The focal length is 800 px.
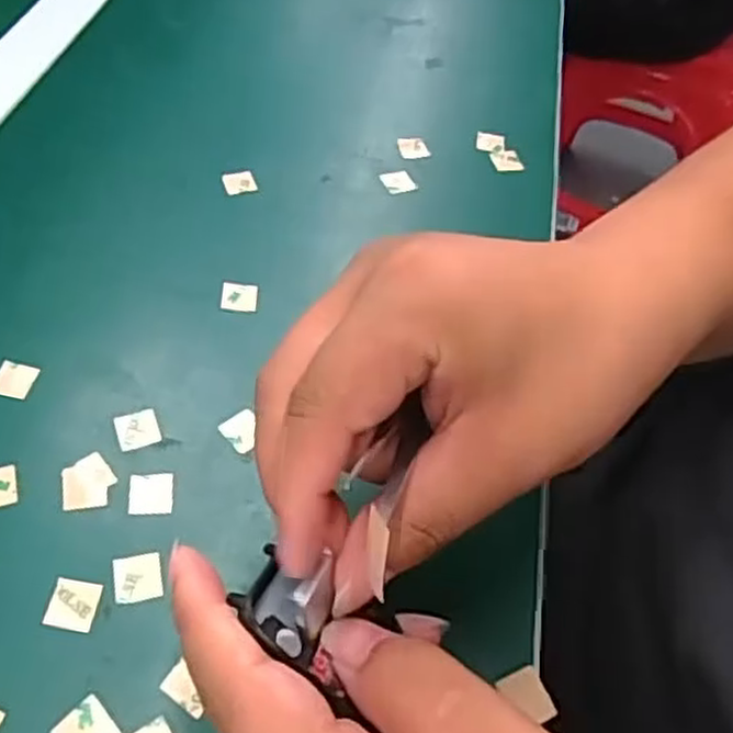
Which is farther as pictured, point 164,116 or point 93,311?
point 164,116

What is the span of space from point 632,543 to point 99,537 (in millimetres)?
187

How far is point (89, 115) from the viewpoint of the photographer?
1.387ft

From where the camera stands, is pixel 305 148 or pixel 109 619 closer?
pixel 109 619

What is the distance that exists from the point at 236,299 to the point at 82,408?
3.26 inches

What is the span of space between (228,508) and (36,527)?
6.7 centimetres

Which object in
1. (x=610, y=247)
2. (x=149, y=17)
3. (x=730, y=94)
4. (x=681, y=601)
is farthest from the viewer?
(x=730, y=94)

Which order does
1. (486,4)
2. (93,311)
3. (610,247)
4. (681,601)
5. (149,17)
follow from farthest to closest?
(486,4), (149,17), (93,311), (681,601), (610,247)

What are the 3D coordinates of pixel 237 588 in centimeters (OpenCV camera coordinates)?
(-4.5, 7.3, 28.1)

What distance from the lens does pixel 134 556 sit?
0.282 meters

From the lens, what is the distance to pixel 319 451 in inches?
8.24

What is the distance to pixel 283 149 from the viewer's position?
1.377ft

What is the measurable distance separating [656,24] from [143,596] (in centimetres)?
106.5

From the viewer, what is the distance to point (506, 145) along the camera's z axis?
0.448 metres

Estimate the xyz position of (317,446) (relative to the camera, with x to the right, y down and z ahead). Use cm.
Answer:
(-1.3, 1.9, 20.9)

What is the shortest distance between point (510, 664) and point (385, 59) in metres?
0.358

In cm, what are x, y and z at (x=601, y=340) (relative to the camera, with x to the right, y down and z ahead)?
(6.3, -0.8, 22.5)

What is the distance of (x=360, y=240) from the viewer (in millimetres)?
390

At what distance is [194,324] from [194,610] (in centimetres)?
15.9

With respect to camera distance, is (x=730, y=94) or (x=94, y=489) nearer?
(x=94, y=489)

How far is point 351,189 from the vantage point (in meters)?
0.412

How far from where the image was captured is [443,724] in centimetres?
19.5

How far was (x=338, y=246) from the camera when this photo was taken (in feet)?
1.257
